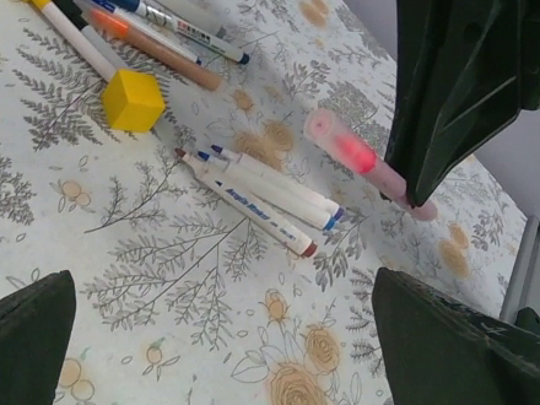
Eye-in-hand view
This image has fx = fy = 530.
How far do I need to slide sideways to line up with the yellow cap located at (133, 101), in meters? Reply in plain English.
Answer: The side offset from the fingertips to the yellow cap located at (133, 101) works out to 0.053 m to the left.
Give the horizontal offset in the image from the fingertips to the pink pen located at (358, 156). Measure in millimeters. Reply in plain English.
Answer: Centering the tool tip on the pink pen located at (358, 156) calls for a sideways translation of 53 mm to the right.
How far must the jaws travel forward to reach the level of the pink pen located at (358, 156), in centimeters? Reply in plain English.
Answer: Looking down the gripper's axis, the fingertips are behind the pink pen located at (358, 156) by 7.2 cm.
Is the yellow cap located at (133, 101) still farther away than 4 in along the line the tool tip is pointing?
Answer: Yes.
